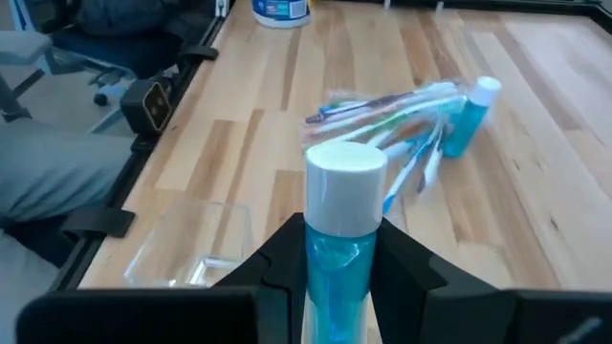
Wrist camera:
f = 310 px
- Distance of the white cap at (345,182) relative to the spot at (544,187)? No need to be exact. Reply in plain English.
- The spot at (544,187) and the white cap at (345,182) sit about 36cm from each other.
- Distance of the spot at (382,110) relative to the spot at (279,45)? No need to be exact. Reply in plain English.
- The spot at (279,45) and the spot at (382,110) sit about 25cm from each other.
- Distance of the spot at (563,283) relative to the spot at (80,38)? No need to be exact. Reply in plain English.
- The spot at (80,38) and the spot at (563,283) sit about 149cm from each other.
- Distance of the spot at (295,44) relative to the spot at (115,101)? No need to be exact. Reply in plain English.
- The spot at (115,101) and the spot at (295,44) sit about 158cm from each other.
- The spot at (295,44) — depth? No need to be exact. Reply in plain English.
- The distance from the camera to the spot at (295,44) is 52cm.
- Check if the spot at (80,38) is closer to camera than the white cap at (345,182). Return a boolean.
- False
